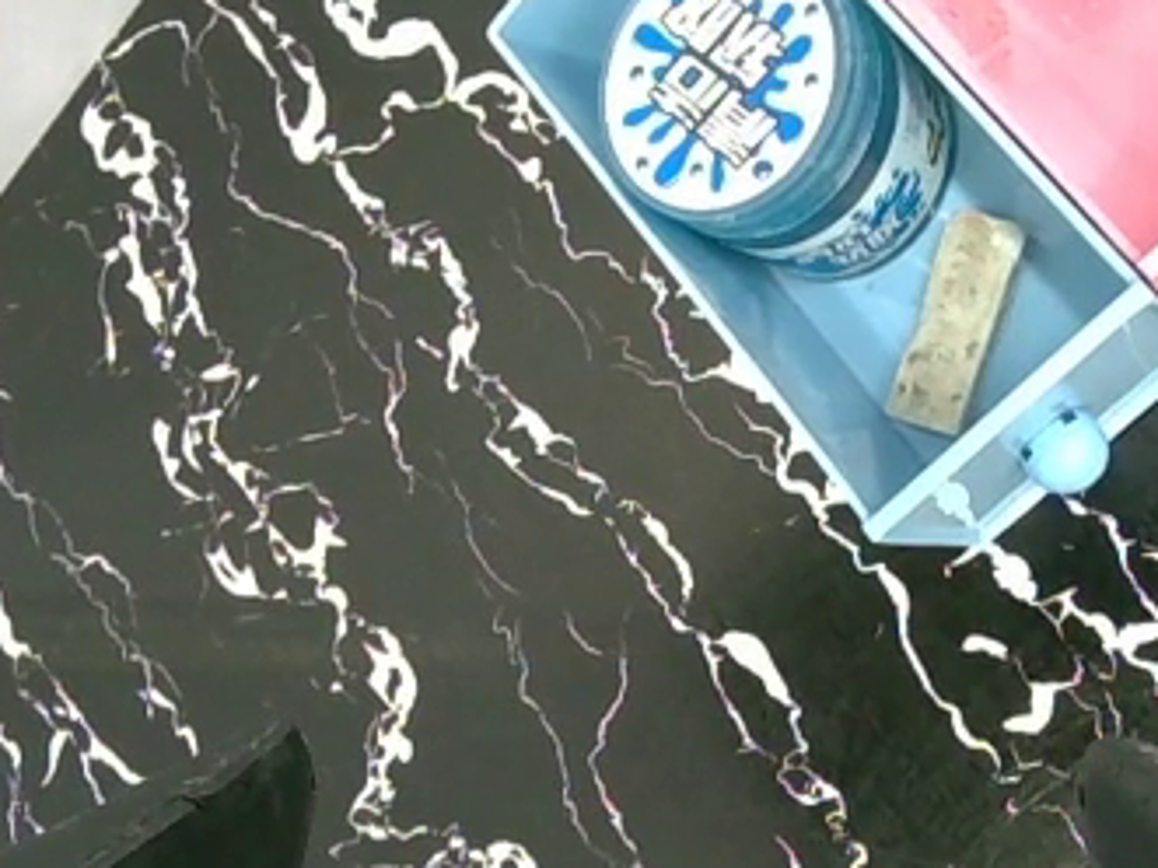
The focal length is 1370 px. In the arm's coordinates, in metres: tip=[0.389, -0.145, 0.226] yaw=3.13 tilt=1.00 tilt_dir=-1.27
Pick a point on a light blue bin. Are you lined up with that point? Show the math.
Light blue bin: at (1093, 344)
Where the gripper would land if lowered vertically: (1067, 715)
Error right in the image ≈ 0.020 m
Error up in the image ≈ 0.074 m
Image right, in the arm's axes = (cos(yaw), sin(yaw)) = (cos(3.13), sin(3.13)) = (-1.000, 0.012)
Image up, in the arm's axes = (-sin(yaw), cos(yaw)) = (-0.012, -1.000)
Move = error right · image right + error up · image up = 0.020 · (-1.000, 0.012) + 0.074 · (-0.012, -1.000) = (-0.021, -0.074) m
Goal = tip + move = (0.389, -0.145) + (-0.021, -0.074) = (0.368, -0.219) m
Distance to move = √((-0.021)² + (-0.074)²) = 0.077 m
Lined up (within 0.02 m)? 0.077 ≥ 0.02, so no
